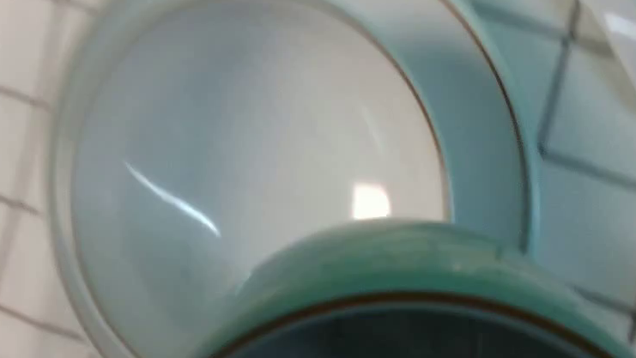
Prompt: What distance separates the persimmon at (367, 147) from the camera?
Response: not found

Prompt: Where along the depth axis is the spot at pixel (78, 136), counting from the camera?
Response: approx. 29.2 centimeters

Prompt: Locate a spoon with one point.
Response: not in frame

Prompt: Measure the spot at pixel (247, 251) to the spot at pixel (409, 50), straight line.
Response: approx. 9.2 centimeters

